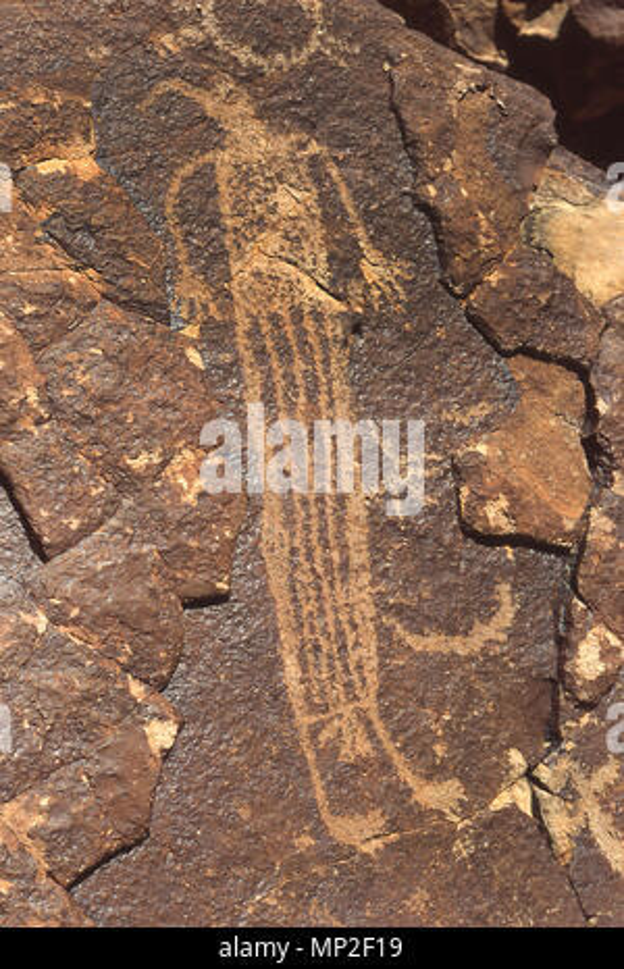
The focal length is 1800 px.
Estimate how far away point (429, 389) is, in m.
1.360
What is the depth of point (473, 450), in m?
1.357
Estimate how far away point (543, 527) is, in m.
1.357
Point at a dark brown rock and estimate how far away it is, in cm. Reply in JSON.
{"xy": [531, 462], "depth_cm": 136.3}
